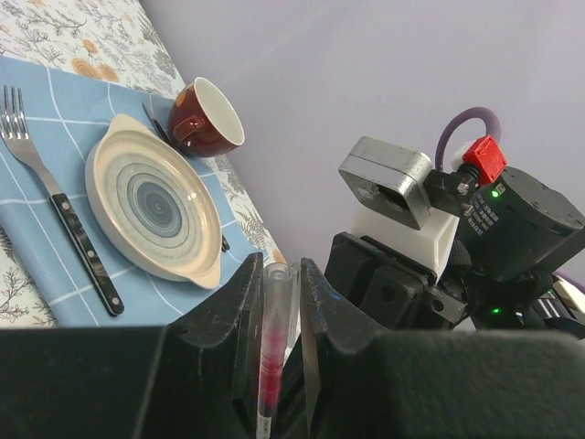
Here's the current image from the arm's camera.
camera-to-spot at (209, 326) distance (centimeters) = 8
the fork located at (55, 196) camera depth (centimeters) = 30
the translucent maroon-tinted cap located at (275, 339) depth value (centimeters) = 15
more distant: the spot at (264, 114) or the plate located at (156, 206) = spot at (264, 114)
distance from the plate located at (156, 206) to the translucent maroon-tinted cap located at (275, 339) (centimeters) = 31
camera range to the spot at (485, 377) (centimeters) = 3
the spot at (44, 209) or the spot at (569, 187) nearer camera = spot at (44, 209)
sensor-to-spot at (201, 152) distance (centimeters) = 51
